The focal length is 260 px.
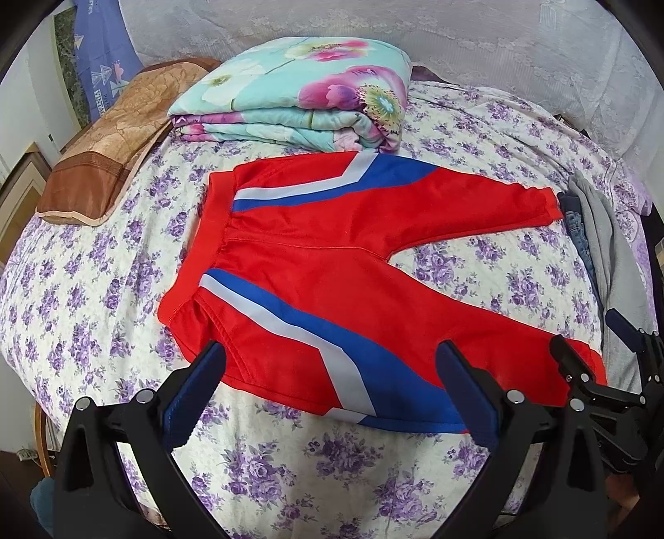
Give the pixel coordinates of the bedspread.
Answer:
[83,290]

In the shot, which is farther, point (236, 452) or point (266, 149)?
point (266, 149)

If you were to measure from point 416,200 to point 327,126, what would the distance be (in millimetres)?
177

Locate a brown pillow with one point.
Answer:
(108, 145)

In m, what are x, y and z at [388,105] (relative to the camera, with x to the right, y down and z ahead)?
(0.090, -0.257, 0.324)

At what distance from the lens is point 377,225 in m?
0.300

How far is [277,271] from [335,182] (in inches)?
5.93

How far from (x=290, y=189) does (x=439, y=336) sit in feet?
0.849

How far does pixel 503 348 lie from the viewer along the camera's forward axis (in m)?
0.250

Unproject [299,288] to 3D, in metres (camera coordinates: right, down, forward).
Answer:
(-0.032, 0.017, 0.272)

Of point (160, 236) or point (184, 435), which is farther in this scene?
point (160, 236)

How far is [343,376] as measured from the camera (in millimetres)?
215

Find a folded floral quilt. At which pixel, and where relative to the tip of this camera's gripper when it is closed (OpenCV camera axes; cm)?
(299, 95), offset (-4.6, -30.3, 18.7)

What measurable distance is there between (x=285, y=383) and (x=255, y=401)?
40 mm

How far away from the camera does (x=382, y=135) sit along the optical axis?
1.138 feet

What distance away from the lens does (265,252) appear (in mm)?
288

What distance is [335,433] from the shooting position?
0.204 metres

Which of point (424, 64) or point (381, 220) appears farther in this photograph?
point (424, 64)

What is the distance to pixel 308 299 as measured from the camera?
268mm

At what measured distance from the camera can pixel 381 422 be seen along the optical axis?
0.664 feet
